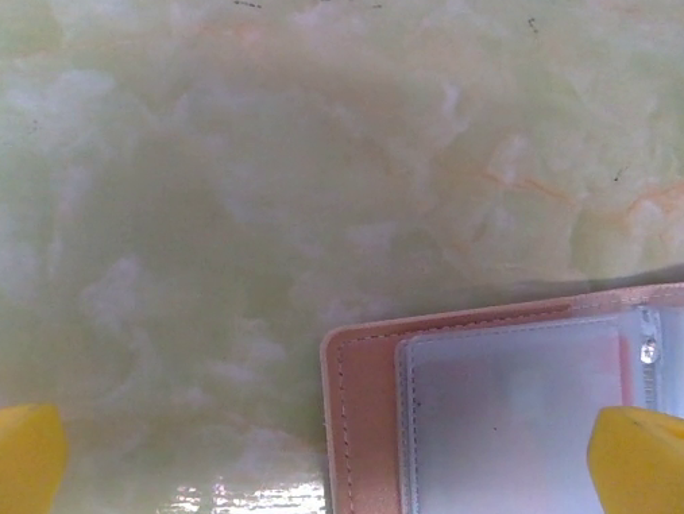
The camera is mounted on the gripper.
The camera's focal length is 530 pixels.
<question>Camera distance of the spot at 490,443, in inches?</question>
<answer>4.7 in</answer>
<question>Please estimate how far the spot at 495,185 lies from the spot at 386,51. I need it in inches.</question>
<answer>1.6 in</answer>
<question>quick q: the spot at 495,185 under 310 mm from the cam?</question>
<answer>yes</answer>
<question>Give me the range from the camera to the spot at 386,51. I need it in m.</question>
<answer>0.117 m</answer>
